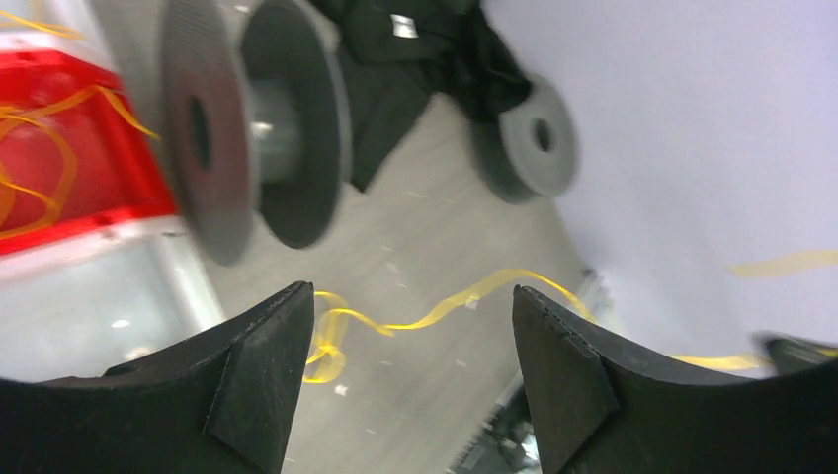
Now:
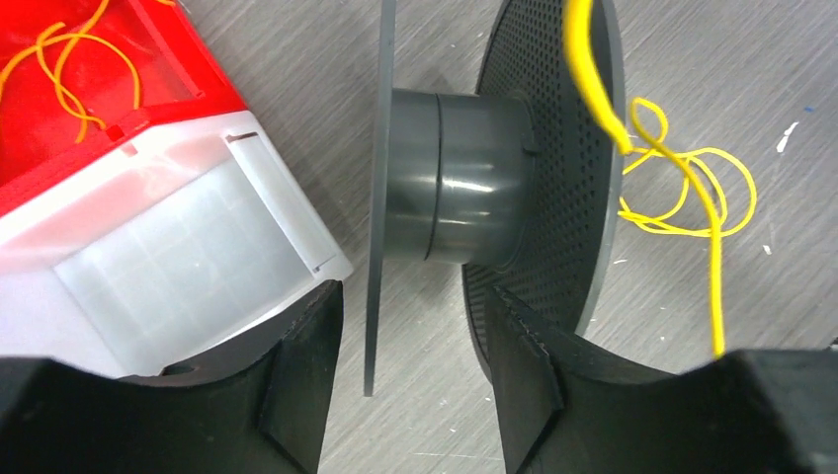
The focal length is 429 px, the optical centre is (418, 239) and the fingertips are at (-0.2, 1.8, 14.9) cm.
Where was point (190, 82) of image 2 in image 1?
[144, 189]
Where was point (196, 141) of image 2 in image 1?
[146, 234]
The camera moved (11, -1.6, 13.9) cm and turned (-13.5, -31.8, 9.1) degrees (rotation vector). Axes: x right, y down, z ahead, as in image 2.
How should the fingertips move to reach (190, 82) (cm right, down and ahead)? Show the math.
Match in image 1: (144, 189)
Lens distortion: small
With the camera's turn undone = (144, 189) rotated by (13.5, 31.8, -9.1) degrees = (396, 119)
Parallax in x = 396 - 190 = 206 px
Pixels from centre = 396 - 418 = -22 px
Depth = (focal length * move right - pixels from centre * move ahead) / parallax = (429 * 11 - (-22) * 13.9) / 206 = (4719 - (-305.8)) / 206 = 5024.8 / 206 = 24.4 cm
Right of the camera: about -13.2 cm
Down from the camera: about -9.1 cm
Offset = (right, down, depth) - fingertips = (-13.2, -9.1, 24.4) - (-0.2, 1.8, 14.9) = (-13.0, -10.9, 9.5) cm
Between the fingers? no
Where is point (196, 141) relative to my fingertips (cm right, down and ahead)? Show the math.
Match in image 1: (146, 234)
Lens distortion: small
With the camera's turn undone = (146, 234) rotated by (13.5, 31.8, -9.1) degrees = (406, 158)
Parallax in x = 406 - 196 = 210 px
Pixels from centre = 406 - 418 = -12 px
Depth = (focal length * move right - pixels from centre * move ahead) / parallax = (429 * 11 - (-12) * 13.9) / 210 = (4719 - (-166.8)) / 210 = 4885.8 / 210 = 23.3 cm
Right of the camera: about -12.2 cm
Down from the camera: about -5.4 cm
Offset = (right, down, depth) - fingertips = (-12.2, -5.4, 23.3) - (-0.2, 1.8, 14.9) = (-12.0, -7.2, 8.4) cm
Between the fingers? no
